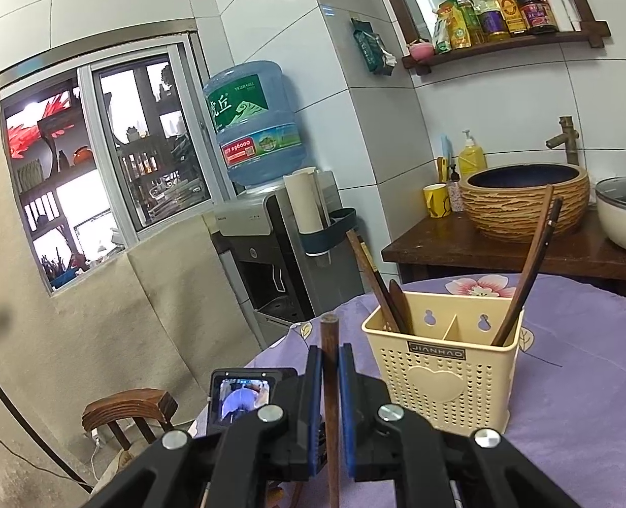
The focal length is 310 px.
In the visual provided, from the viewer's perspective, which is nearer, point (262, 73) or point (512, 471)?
point (512, 471)

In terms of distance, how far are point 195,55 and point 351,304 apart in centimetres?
109.7

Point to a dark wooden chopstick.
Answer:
(330, 417)

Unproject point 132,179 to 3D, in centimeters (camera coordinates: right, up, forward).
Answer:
(-64.2, 27.0, 95.1)

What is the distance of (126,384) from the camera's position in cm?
84.6

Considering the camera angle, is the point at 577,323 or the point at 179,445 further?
the point at 577,323

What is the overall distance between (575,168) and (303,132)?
0.858 meters

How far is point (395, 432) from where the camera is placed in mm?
68

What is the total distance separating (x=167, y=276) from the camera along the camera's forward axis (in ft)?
3.174

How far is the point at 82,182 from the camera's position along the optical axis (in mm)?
882

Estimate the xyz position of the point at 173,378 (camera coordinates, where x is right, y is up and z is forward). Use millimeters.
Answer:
(-503, -434, 968)

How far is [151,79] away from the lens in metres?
0.932

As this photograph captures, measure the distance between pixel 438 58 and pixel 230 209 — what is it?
34.01 inches

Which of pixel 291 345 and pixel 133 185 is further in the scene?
pixel 133 185

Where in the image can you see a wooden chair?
(128, 412)

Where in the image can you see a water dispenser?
(261,234)

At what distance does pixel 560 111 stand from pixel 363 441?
1.114 metres

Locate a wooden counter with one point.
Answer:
(525, 249)

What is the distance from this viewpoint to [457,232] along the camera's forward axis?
2.737 feet

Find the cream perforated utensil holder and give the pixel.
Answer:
(443, 366)

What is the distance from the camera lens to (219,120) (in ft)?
2.813

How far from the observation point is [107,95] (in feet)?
2.688
